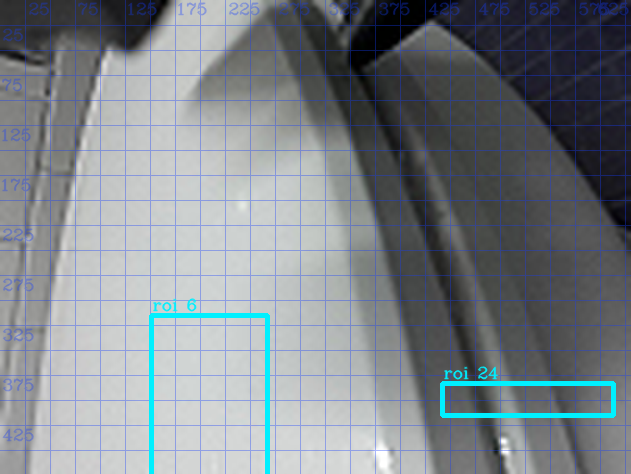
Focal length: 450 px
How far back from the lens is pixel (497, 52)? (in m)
0.61 m.

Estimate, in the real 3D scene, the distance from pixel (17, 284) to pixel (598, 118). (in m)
0.61 m.

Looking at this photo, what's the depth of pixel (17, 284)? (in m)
0.38 m.

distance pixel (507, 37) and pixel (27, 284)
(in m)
0.63 m.

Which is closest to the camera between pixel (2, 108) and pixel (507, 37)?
Pixel (2, 108).

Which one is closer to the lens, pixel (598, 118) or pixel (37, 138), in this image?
Pixel (37, 138).

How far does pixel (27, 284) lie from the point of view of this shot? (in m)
0.38 m.

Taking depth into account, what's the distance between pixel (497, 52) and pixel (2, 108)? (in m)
0.59 m.

